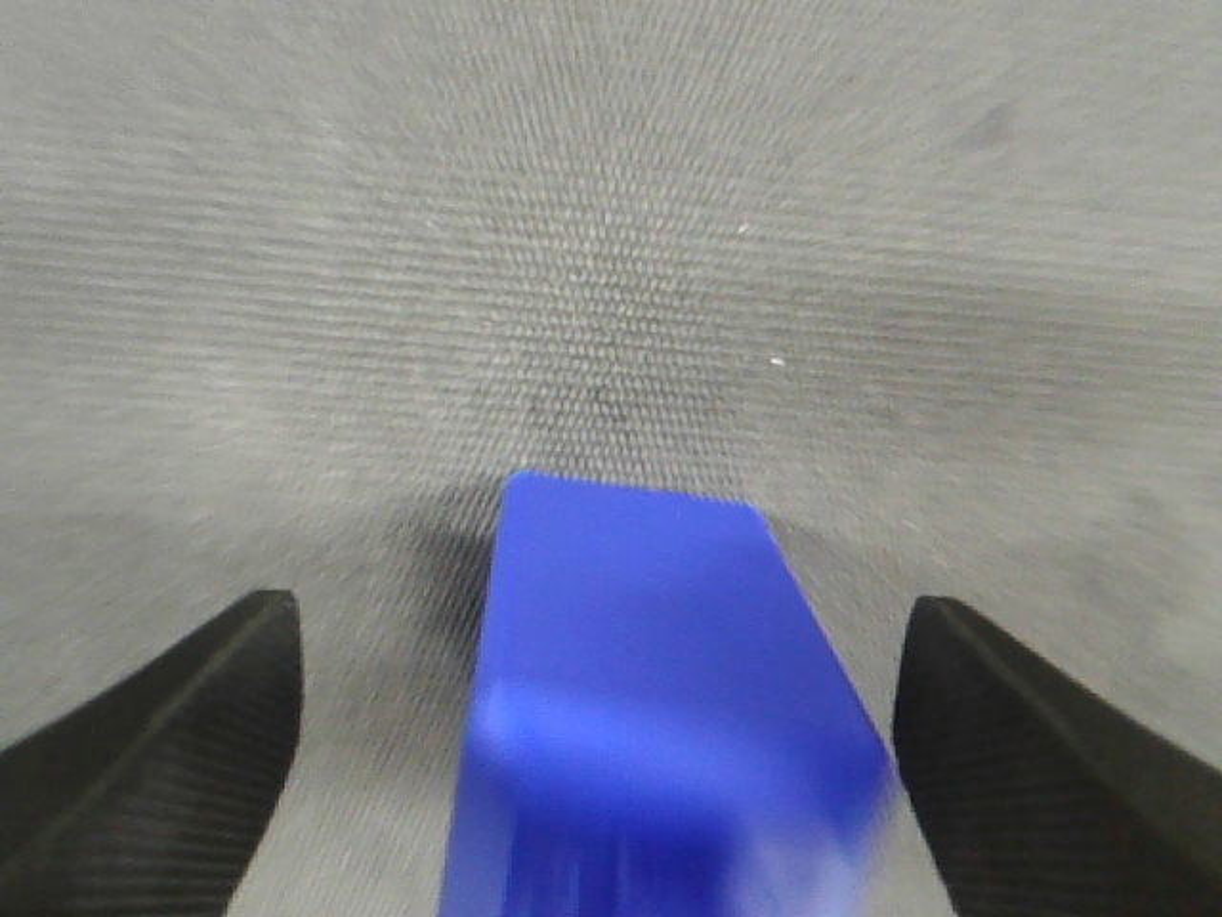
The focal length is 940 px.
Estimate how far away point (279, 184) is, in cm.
16.1
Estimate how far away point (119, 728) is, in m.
0.083
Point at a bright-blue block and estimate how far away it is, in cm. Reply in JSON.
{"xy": [676, 755], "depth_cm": 9.8}
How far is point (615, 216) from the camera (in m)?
0.164
